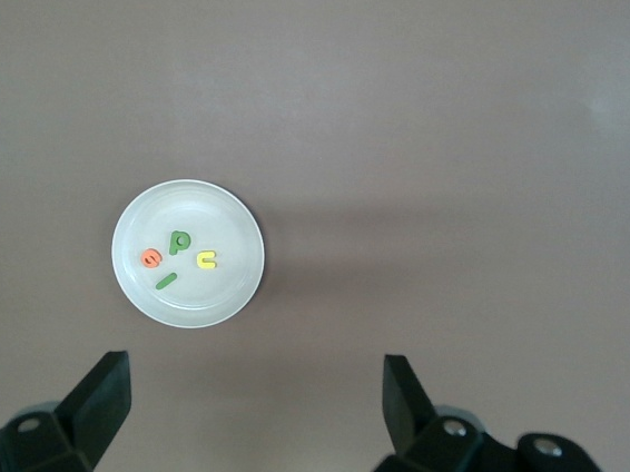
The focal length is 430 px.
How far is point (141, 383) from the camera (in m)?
0.611
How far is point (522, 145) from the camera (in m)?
0.562
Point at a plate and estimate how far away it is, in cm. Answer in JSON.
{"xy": [188, 243], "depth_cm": 57.5}
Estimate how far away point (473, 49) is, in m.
0.546
